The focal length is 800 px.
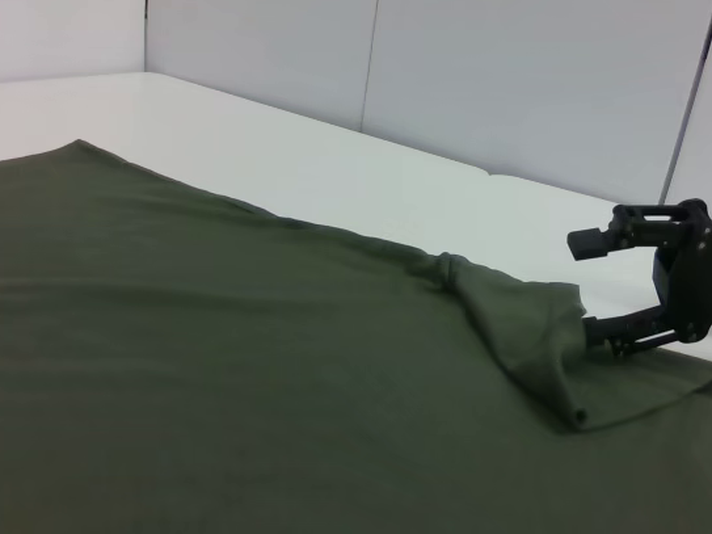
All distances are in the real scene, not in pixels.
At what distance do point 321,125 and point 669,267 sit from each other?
2.025 feet

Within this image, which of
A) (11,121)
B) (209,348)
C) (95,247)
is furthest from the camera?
(11,121)

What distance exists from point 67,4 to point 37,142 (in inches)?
13.10

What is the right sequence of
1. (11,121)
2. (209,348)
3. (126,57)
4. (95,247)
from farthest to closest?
(126,57), (11,121), (95,247), (209,348)

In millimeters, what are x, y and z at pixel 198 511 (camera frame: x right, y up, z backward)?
(-68, -105, -343)

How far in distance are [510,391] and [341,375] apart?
9.9 cm

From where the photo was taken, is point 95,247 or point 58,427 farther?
point 95,247

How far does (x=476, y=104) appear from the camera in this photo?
3.065 ft

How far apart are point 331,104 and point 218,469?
73.9 centimetres

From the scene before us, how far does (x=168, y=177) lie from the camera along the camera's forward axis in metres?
0.738

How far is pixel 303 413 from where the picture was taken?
0.421 metres

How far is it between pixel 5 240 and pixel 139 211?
11.6 centimetres

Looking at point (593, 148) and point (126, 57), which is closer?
point (593, 148)

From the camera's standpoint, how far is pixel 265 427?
0.405 metres

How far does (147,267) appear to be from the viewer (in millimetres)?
563

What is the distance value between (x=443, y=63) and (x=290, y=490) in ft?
2.246

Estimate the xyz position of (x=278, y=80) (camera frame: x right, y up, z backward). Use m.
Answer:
(-0.104, 0.252, -1.076)

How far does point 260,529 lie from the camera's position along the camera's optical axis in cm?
33.7

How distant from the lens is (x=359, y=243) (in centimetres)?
64.8

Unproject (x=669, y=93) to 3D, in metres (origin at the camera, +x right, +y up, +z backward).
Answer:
(0.314, 0.174, -0.821)

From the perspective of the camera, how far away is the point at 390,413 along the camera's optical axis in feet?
1.416

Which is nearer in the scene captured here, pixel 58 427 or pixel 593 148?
pixel 58 427

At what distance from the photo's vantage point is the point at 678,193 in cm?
84.1
